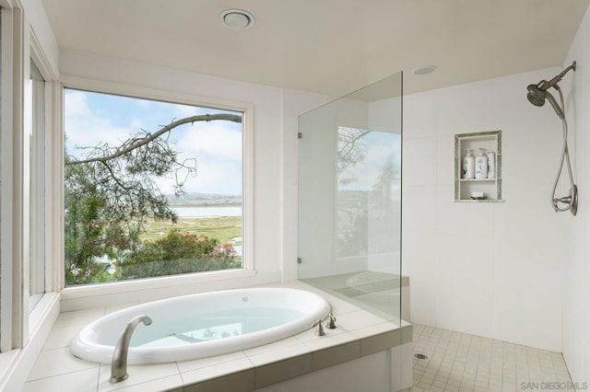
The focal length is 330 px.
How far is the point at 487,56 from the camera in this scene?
98.6 inches

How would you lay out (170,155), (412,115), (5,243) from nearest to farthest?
(5,243) → (170,155) → (412,115)

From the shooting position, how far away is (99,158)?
2.58 meters

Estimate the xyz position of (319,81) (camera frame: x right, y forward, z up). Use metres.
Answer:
(0.23, 3.08, 1.07)

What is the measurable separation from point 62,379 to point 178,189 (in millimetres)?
1621

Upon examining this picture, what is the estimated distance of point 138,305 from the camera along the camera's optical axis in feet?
8.23

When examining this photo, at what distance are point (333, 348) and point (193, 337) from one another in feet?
3.61

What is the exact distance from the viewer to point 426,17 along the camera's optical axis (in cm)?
196

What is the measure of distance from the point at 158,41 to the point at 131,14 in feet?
1.14

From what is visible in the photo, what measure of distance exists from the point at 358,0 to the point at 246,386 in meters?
2.08

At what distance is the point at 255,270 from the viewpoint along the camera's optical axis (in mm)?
3164

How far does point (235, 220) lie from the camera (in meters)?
3.16

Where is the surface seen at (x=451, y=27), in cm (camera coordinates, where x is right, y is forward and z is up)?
(97, 207, 105)

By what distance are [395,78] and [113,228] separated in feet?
7.79

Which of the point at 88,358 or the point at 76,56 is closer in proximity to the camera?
the point at 88,358

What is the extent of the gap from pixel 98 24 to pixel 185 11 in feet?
1.99

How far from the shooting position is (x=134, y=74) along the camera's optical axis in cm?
264

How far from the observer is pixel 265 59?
8.43 ft

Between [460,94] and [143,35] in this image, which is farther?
[460,94]

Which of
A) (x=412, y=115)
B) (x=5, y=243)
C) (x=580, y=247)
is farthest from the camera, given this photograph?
(x=412, y=115)

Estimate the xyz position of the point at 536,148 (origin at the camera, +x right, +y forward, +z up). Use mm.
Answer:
(2015, 2760, 395)

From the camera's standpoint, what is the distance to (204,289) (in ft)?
9.58
